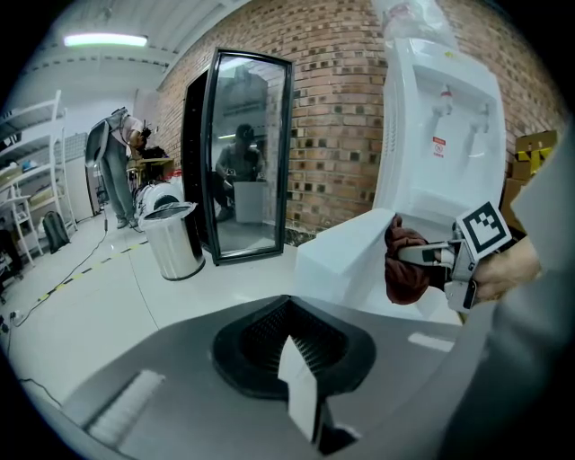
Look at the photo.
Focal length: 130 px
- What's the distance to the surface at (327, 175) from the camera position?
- about 66.7 cm
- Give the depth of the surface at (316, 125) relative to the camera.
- about 59.6 cm
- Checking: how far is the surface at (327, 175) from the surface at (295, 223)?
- about 34.8 cm
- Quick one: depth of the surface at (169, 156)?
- about 139.3 cm
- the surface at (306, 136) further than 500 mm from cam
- yes
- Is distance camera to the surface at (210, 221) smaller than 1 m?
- yes
